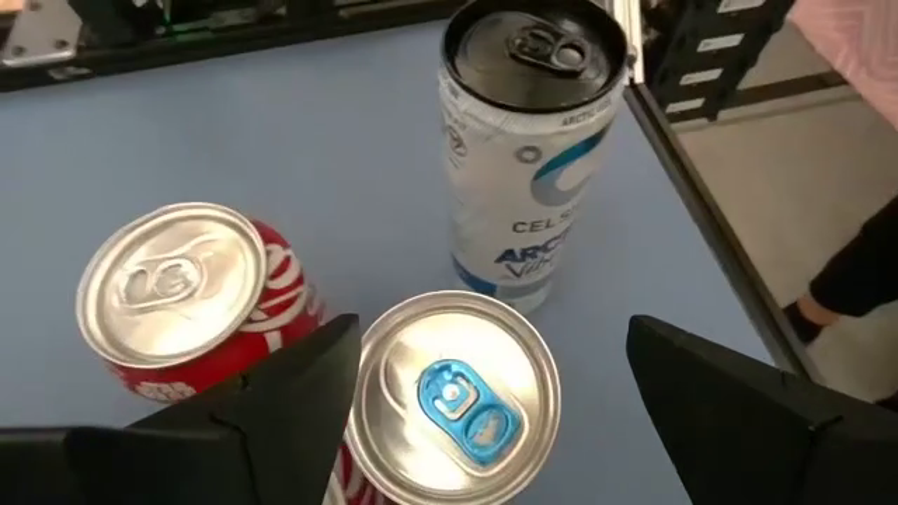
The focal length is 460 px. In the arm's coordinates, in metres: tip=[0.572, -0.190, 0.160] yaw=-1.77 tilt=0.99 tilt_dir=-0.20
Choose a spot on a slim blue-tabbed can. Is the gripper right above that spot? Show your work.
Slim blue-tabbed can: pixel (452, 389)
Where the gripper would land: (492, 360)
Gap right in the picture ≈ -0.011 m
Gap up in the picture ≈ -0.007 m
Picture right, in the arm's axes = (cos(yaw), sin(yaw)) = (cos(-1.77), sin(-1.77)) = (-0.198, -0.980)
Picture up, in the arm's axes = (-sin(yaw), cos(yaw)) = (0.980, -0.198)
Move = gap right * picture right + gap up * picture up = -0.011 * (-0.198, -0.980) + (-0.007) * (0.980, -0.198) = (-0.005, 0.012) m
Target = tip + move = (0.572, -0.190) + (-0.005, 0.012) = (0.567, -0.178) m
Length of the move = sqrt((-0.005)^2 + 0.012^2) = 0.013 m
Lined up (within 0.02 m)? 0.013 < 0.02, so yes
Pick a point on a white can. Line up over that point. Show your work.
White can: pixel (526, 146)
Where the gripper would land: (492, 360)
Gap right in the picture ≈ 0.013 m
Gap up in the picture ≈ 0.059 m
Picture right, in the arm's axes = (cos(yaw), sin(yaw)) = (cos(-1.77), sin(-1.77)) = (-0.198, -0.980)
Picture up, in the arm's axes = (-sin(yaw), cos(yaw)) = (0.980, -0.198)
Move = gap right * picture right + gap up * picture up = 0.013 * (-0.198, -0.980) + 0.059 * (0.980, -0.198) = (0.055, -0.024) m
Target = tip + move = (0.572, -0.190) + (0.055, -0.024) = (0.627, -0.214) m
Length of the move = sqrt(0.055^2 + (-0.024)^2) = 0.060 m
Lined up before moving (within 0.02 m)? 0.060 >= 0.02, so no
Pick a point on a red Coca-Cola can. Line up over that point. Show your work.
Red Coca-Cola can: pixel (184, 300)
Where the gripper would land: (492, 360)
Gap right in the picture ≈ -0.087 m
Gap up in the picture ≈ 0.018 m
Picture right, in the arm's axes = (cos(yaw), sin(yaw)) = (cos(-1.77), sin(-1.77)) = (-0.198, -0.980)
Picture up, in the arm's axes = (-sin(yaw), cos(yaw)) = (0.980, -0.198)
Move = gap right * picture right + gap up * picture up = -0.087 * (-0.198, -0.980) + 0.018 * (0.980, -0.198) = (0.035, 0.082) m
Target = tip + move = (0.572, -0.190) + (0.035, 0.082) = (0.607, -0.108) m
Length of the move = sqrt(0.035^2 + 0.082^2) = 0.089 m
Lined up before moving (within 0.02 m)? 0.089 >= 0.02, so no
